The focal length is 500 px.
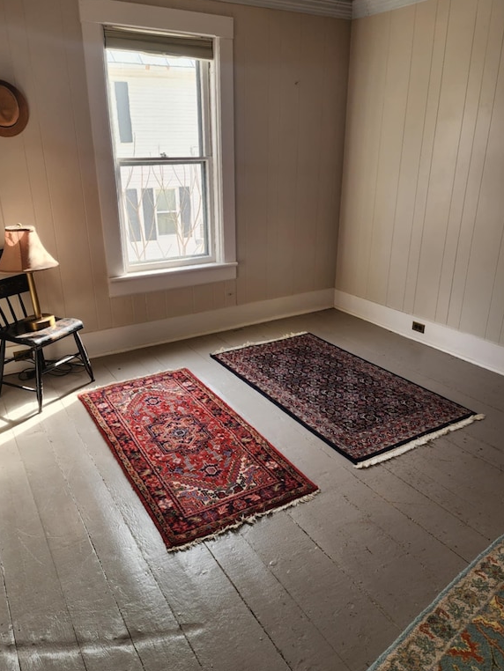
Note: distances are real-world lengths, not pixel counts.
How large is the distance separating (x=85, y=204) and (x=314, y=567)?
273 centimetres

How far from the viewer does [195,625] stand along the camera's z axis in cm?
166

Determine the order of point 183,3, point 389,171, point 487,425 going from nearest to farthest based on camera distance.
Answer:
point 487,425 < point 183,3 < point 389,171

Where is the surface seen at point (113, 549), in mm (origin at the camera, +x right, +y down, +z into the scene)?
(-554, 855, 1973)

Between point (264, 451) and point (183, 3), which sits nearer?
point (264, 451)

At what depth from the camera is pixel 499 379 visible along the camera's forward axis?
341cm

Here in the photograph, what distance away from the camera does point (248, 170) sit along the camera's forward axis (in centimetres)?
401

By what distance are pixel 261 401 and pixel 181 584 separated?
143cm

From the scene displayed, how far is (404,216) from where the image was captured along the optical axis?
4.04 meters

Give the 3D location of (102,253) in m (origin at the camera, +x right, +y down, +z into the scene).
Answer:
(-1.08, -0.59, 3.58)

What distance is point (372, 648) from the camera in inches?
62.5

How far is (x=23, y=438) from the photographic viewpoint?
2716mm

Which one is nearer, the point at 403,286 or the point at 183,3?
the point at 183,3

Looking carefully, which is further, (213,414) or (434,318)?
(434,318)

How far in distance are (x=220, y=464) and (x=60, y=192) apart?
7.00ft

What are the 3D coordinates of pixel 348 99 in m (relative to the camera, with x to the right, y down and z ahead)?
(0.84, -2.05, 4.34)

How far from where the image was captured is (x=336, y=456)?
8.47 feet

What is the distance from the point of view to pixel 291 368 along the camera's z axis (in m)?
3.57

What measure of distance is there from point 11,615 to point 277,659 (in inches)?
35.8

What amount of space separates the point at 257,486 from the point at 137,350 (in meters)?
1.91

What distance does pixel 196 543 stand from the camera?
2.00 metres

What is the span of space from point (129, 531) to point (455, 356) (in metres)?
2.75

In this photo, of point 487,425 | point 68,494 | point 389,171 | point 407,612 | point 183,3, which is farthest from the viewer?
point 389,171
